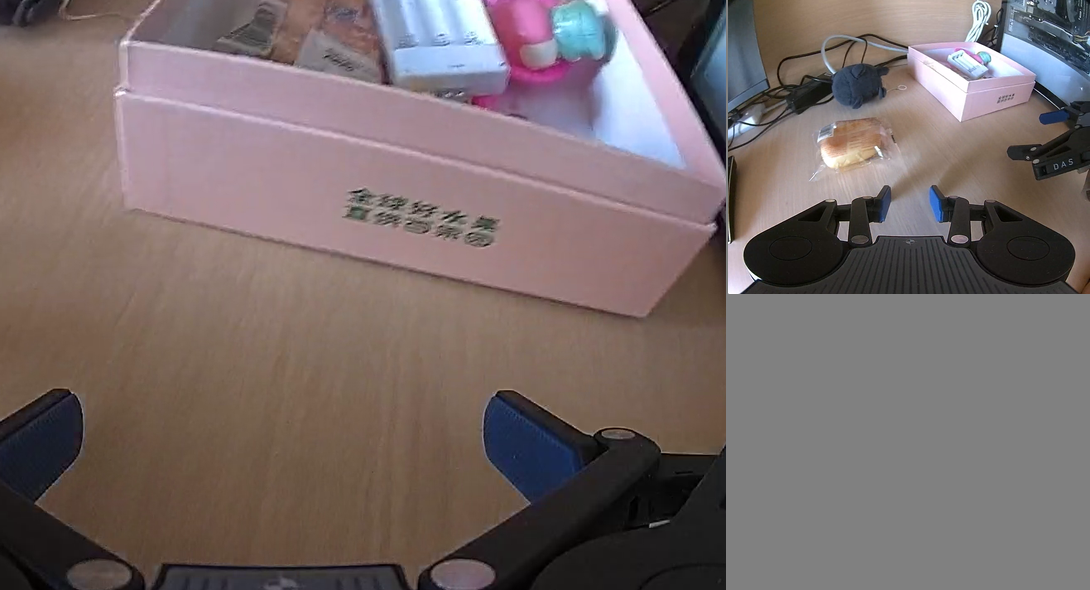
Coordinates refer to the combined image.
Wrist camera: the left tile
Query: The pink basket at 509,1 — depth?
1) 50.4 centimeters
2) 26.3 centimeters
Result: 2) 26.3 centimeters
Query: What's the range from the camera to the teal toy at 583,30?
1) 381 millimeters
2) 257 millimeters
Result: 2) 257 millimeters
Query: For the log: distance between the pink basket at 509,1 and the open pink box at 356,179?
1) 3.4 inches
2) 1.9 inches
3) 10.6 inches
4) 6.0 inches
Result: 4) 6.0 inches
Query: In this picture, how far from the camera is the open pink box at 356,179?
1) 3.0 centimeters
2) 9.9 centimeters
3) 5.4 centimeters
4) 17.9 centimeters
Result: 4) 17.9 centimeters
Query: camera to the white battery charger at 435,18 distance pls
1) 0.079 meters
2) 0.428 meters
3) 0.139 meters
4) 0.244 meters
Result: 4) 0.244 meters
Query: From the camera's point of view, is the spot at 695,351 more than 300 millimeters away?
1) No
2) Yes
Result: 1) No
